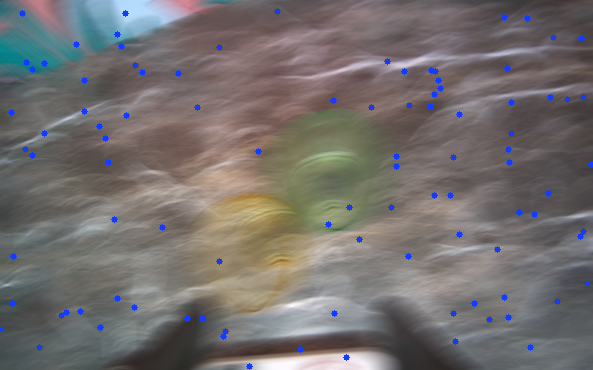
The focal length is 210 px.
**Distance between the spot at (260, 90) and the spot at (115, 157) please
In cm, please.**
It's about 23 centimeters.

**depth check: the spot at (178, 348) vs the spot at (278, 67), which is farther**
I think the spot at (278, 67).

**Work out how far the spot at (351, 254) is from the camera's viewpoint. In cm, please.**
About 23 centimeters from the camera.

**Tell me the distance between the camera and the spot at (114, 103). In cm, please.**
Maybe 30 centimeters.

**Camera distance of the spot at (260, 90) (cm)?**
I'd estimate 26 centimeters.

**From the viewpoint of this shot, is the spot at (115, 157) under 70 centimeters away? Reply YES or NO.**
YES

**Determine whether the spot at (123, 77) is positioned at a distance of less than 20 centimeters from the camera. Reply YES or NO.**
NO

